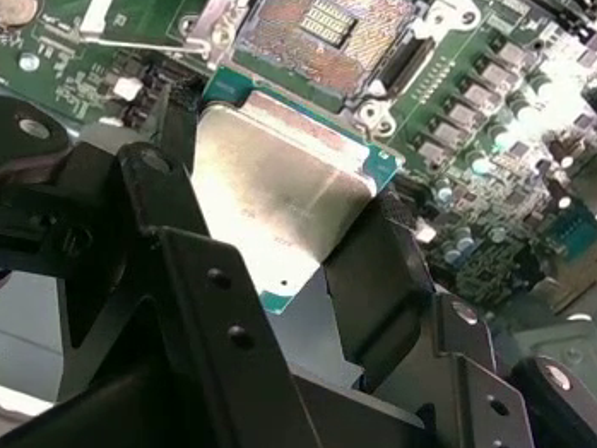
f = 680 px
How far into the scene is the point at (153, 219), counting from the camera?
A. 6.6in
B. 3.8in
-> B.
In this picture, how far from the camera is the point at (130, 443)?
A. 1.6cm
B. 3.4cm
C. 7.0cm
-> C.
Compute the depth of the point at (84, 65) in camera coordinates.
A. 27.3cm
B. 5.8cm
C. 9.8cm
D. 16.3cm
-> A.
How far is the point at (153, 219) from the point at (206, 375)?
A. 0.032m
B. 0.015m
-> A.
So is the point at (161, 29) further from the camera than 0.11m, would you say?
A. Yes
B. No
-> A.
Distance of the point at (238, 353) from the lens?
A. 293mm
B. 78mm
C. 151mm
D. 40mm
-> B.
